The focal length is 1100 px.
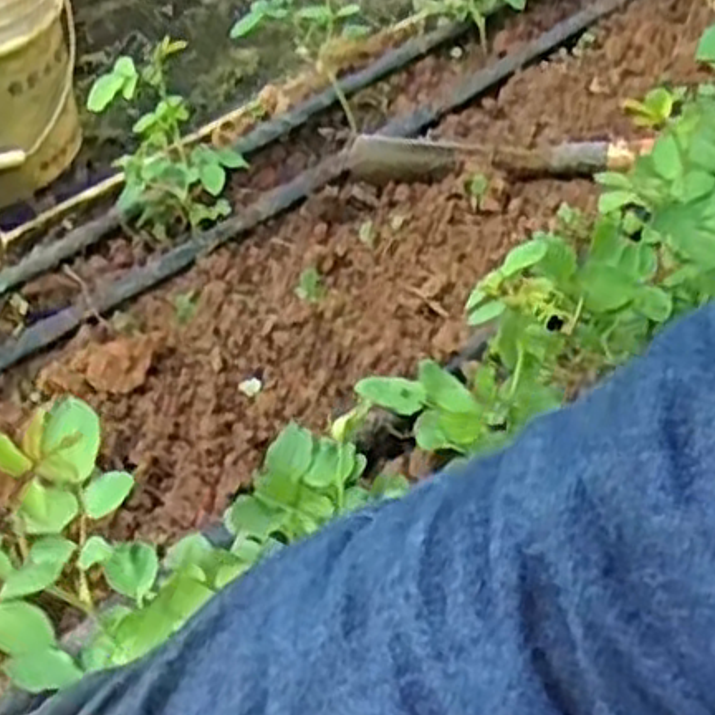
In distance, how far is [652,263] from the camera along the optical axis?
563mm

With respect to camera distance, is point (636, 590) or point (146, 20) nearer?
point (636, 590)

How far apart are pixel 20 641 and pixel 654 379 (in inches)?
7.73

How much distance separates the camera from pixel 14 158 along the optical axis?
54.60 inches

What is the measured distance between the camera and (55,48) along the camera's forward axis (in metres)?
1.382

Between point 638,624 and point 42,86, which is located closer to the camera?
point 638,624

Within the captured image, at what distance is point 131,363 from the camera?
620 millimetres

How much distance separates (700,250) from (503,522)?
28.4 centimetres

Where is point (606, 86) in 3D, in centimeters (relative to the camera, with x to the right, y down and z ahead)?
(18.1, -19.6, 79.0)

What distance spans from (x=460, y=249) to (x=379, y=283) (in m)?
0.055

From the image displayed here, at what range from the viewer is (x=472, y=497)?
0.278 m

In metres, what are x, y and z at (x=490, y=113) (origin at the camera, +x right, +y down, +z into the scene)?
(0.098, -0.180, 0.804)

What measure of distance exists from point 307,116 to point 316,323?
25.9 cm

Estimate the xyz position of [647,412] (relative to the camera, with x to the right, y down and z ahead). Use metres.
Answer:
(0.067, 0.013, 0.251)

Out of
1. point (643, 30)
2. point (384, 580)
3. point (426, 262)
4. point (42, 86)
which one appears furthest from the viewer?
point (42, 86)

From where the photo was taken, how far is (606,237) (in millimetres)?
575

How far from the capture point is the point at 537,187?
71.6 cm

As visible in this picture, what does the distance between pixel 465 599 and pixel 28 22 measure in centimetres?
121.2

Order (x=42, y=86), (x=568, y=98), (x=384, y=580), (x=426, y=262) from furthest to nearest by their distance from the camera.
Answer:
(x=42, y=86), (x=568, y=98), (x=426, y=262), (x=384, y=580)

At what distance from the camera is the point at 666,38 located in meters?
0.848

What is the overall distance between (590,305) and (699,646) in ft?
1.069

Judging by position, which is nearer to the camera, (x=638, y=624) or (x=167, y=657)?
(x=638, y=624)

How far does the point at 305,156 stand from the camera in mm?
839
